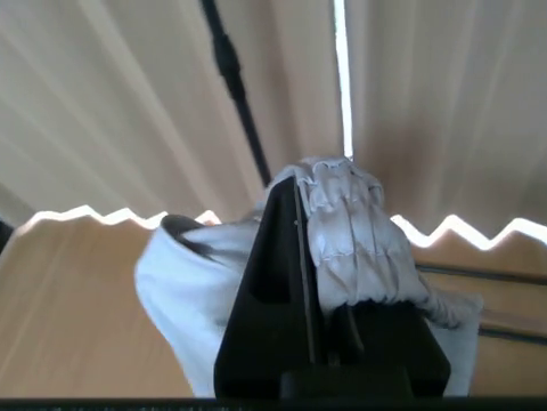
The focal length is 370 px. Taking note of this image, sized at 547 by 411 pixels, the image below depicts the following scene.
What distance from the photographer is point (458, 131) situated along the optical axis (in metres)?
0.77

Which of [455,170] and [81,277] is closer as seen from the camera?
[455,170]

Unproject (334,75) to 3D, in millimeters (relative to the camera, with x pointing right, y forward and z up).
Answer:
(112, 685, 240)

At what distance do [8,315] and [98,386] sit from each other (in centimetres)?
47.2

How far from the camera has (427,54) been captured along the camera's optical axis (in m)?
0.64

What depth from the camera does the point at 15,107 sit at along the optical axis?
0.95 m

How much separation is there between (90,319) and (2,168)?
579 mm

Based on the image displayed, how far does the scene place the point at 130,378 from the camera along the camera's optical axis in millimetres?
1116

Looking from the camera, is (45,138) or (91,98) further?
(45,138)

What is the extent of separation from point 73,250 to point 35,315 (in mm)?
252

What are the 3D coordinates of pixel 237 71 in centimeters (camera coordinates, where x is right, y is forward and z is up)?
(-4.8, 50.0, 18.0)

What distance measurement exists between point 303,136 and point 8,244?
1311 millimetres

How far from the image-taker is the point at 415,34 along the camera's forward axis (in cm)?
61.8

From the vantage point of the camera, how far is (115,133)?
37.81 inches

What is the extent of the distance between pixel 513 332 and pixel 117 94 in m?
1.15

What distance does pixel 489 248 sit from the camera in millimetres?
1084

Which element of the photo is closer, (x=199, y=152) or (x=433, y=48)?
(x=433, y=48)

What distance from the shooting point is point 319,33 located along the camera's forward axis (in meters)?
0.62

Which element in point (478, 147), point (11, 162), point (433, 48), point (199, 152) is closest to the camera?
point (433, 48)

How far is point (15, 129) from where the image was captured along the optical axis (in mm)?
1040

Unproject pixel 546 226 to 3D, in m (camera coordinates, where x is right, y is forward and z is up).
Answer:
(0.757, 1.014, -0.058)

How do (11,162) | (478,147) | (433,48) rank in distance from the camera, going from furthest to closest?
(11,162), (478,147), (433,48)

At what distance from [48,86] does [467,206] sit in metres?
1.08
